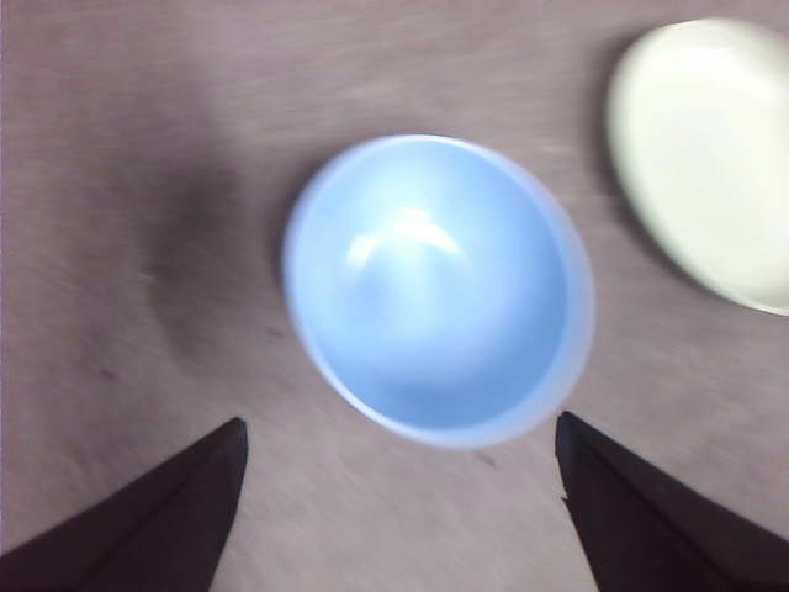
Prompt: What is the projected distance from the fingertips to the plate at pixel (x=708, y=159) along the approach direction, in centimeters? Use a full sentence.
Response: Depth-wise, along the approach, the plate at pixel (x=708, y=159) lies in front of the fingers by 27.3 cm.

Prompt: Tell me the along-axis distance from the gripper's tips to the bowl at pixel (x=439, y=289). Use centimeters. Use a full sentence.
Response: The axial distance from the jaws to the bowl at pixel (x=439, y=289) is 16.8 cm.

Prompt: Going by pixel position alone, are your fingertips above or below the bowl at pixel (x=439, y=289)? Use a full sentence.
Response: In the photo, the fingertips are below the bowl at pixel (x=439, y=289).

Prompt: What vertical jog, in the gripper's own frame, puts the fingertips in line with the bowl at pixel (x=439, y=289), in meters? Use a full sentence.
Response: The up/down offset of the bowl at pixel (x=439, y=289) from the tool axis, in the end effector's frame, is 0.027 m down.

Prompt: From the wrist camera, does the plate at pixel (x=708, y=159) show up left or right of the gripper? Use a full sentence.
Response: To reach the plate at pixel (x=708, y=159), the hand has to go right.

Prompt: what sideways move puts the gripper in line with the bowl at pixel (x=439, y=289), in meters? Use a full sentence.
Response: The left/right gap between the gripper fingers and the bowl at pixel (x=439, y=289) measures 0.018 m to the right.

